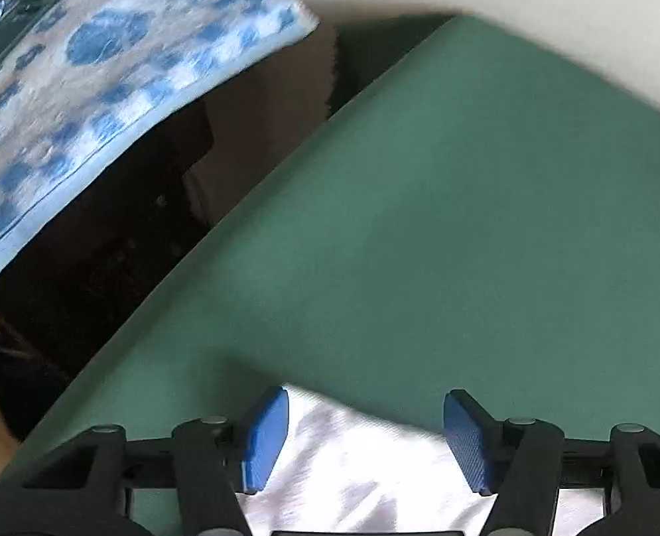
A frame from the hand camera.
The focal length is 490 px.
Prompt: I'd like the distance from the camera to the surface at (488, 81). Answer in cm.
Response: 30.5 cm

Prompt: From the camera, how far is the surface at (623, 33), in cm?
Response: 29.4 cm

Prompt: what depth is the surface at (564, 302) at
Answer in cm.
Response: 21.7 cm

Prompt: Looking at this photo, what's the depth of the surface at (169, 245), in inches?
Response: 21.8 in

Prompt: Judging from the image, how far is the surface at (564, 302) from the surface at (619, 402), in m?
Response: 0.056 m

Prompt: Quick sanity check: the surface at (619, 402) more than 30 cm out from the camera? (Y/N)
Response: N

